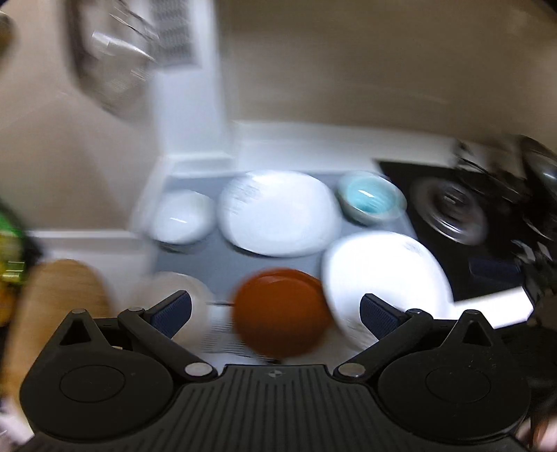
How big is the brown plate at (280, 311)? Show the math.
Real span ≈ 14.1 cm
Edges: (233, 329), (325, 298)
Span in the image = √((325 - 233)² + (329 - 298)²) = 97 px
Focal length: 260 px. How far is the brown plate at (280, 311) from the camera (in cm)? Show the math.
Depth = focal length · real span / span in the image = 260 · 14.1 / 97 = 37.8 cm
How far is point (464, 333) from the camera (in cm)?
6.8
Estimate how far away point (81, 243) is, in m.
0.401
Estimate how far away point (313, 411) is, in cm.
4.6
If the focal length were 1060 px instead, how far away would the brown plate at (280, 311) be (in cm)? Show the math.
Depth = focal length · real span / span in the image = 1060 · 14.1 / 97 = 154.1 cm
